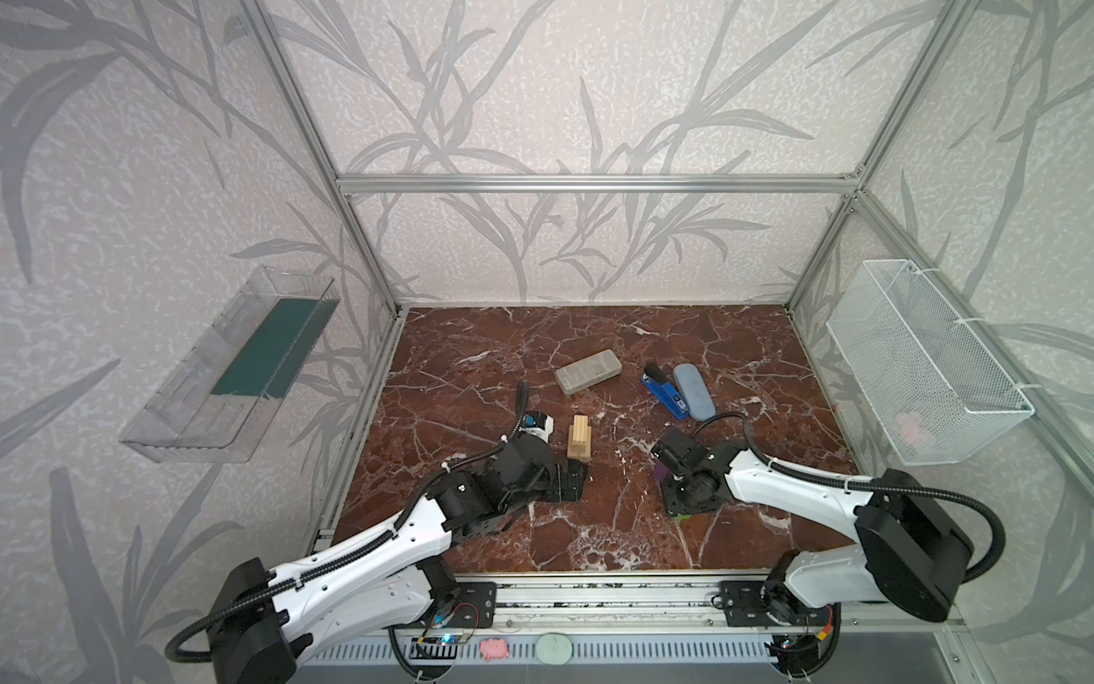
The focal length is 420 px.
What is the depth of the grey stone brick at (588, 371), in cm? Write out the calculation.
Opposite edges: (557, 383), (620, 359)
Physical size ≈ 17.4 cm
Size in the image = √((620 − 557)² + (383 − 359)²) = 67 px
Depth = focal length × physical size / size in the image = 420 × 17.4 / 67 = 109.1 cm
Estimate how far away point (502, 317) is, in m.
1.220
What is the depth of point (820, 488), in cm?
50.1
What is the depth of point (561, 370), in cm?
105.4
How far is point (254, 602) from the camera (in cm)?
40.4
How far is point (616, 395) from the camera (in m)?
1.049
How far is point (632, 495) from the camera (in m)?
0.886
